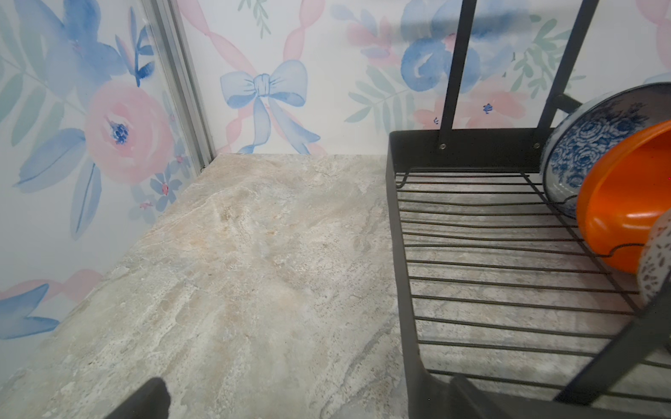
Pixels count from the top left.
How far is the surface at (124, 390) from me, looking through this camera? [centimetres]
It's about 17.8 centimetres away.
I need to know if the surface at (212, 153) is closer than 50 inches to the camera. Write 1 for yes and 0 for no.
1
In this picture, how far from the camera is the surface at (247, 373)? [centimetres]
Somewhere near 18.9 centimetres.
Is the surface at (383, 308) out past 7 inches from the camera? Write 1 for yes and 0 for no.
1
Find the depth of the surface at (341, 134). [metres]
0.477 metres or so.
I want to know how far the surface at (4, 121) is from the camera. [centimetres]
Around 22.6 centimetres.
